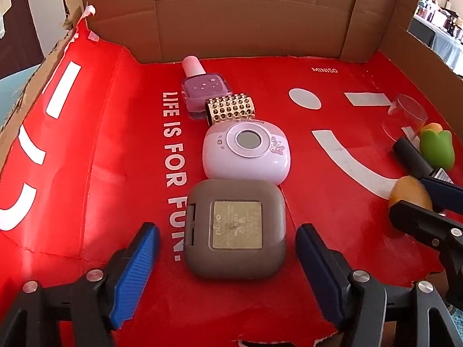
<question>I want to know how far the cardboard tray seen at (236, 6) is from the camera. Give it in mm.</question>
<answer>196 millimeters</answer>
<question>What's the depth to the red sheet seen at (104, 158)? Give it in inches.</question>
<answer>5 inches</answer>
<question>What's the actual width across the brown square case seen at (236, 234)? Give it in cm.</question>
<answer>5 centimeters</answer>
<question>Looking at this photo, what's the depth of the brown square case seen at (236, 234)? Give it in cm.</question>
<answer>11 centimeters</answer>
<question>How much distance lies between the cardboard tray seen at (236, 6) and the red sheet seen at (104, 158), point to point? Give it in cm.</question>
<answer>18 centimeters</answer>
